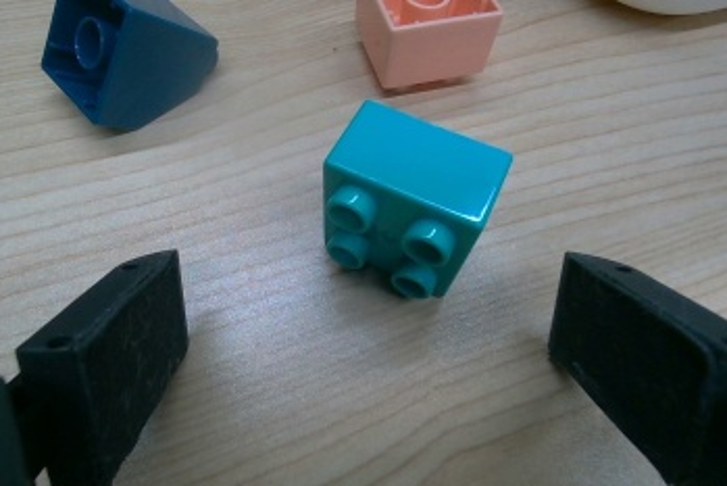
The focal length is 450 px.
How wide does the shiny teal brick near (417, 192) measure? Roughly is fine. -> roughly 0.03 m
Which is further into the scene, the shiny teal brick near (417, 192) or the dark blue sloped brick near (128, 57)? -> the dark blue sloped brick
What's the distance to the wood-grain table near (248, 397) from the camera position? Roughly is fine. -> roughly 0.10 m
